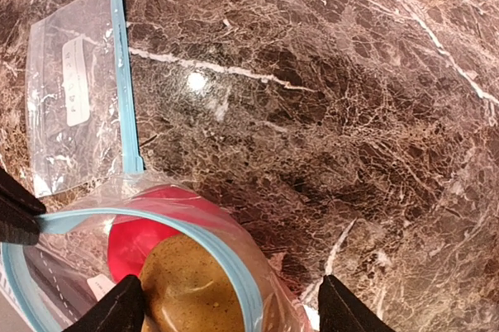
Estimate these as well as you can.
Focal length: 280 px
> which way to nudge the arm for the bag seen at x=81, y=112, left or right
Left
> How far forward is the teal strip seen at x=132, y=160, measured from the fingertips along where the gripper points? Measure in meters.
0.125m
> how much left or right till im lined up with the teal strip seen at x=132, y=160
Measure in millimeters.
77mm to the left
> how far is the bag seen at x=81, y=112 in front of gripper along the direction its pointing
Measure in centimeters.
15.9cm
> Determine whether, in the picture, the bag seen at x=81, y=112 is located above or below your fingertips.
Above
